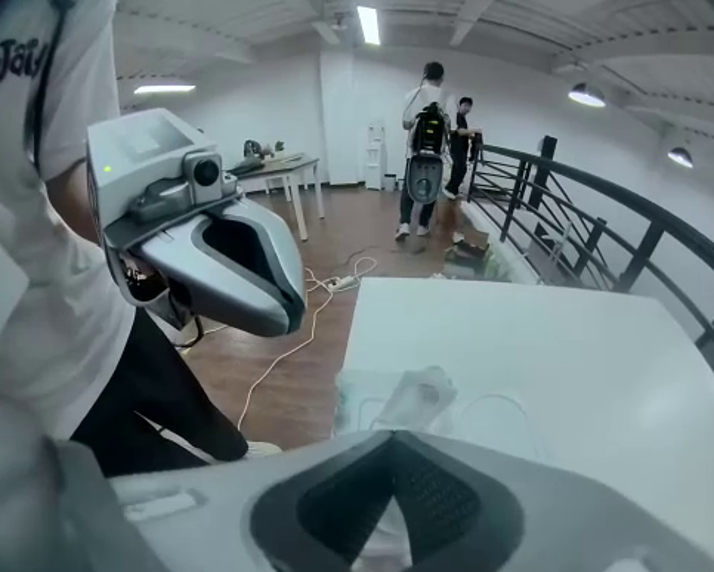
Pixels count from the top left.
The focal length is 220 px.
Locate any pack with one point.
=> (512, 419)
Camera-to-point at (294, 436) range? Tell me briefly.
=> The point at (294, 436) sits 35.8 inches from the camera.
